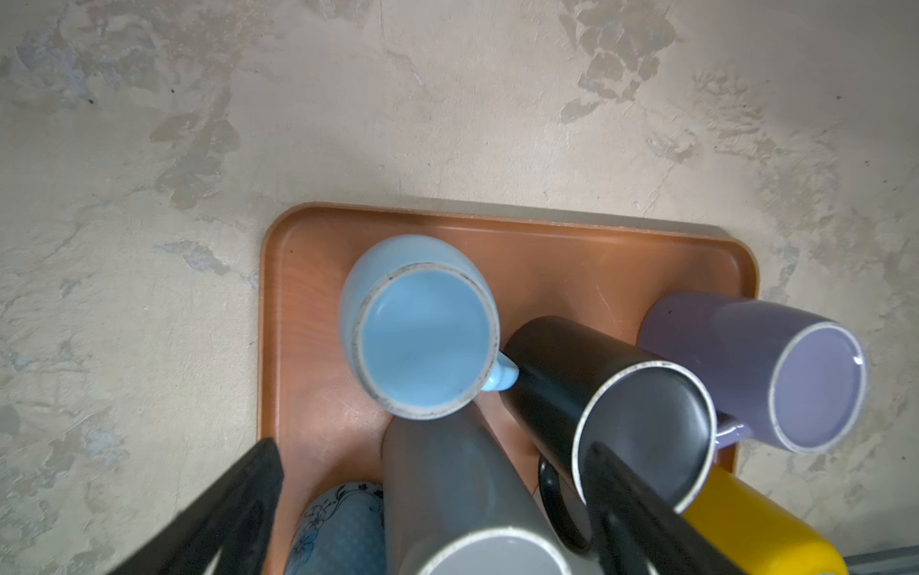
If a robot mixed up left and right and fetched what it thought was the left one of the purple mug @ (777, 362) and the light blue mug @ (419, 330) in this image, which would it bring, the light blue mug @ (419, 330) or the purple mug @ (777, 362)? Answer: the purple mug
In the camera's view, should the gripper head right or left to get from the purple mug @ (777, 362) to the light blue mug @ (419, 330)? Answer: left
